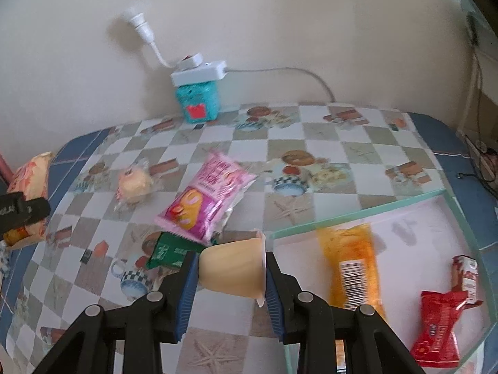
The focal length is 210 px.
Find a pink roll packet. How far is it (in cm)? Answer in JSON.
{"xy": [195, 212], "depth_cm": 20.2}
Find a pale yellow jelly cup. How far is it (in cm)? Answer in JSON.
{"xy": [233, 268], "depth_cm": 10.6}
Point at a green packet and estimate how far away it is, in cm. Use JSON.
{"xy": [171, 249], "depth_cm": 22.7}
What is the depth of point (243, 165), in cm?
32.7
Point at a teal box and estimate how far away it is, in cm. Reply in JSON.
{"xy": [199, 99], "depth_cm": 39.5}
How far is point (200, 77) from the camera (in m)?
0.369
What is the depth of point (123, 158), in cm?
42.0
